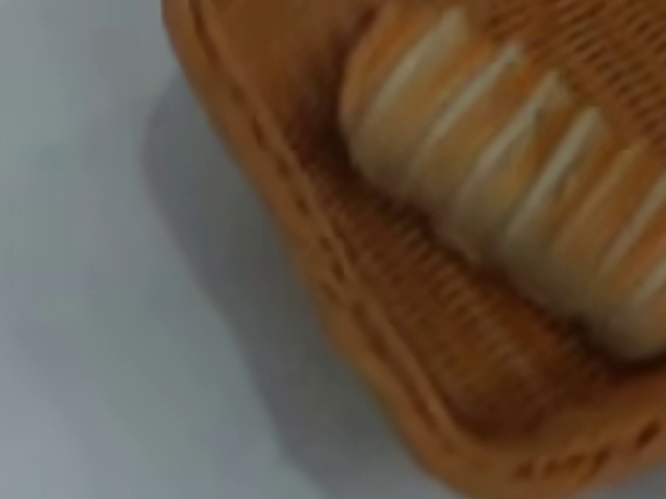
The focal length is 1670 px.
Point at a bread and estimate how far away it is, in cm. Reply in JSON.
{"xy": [470, 134], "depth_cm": 47.3}
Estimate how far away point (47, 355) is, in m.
0.49
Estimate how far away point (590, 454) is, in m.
0.44
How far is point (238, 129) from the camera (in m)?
0.45
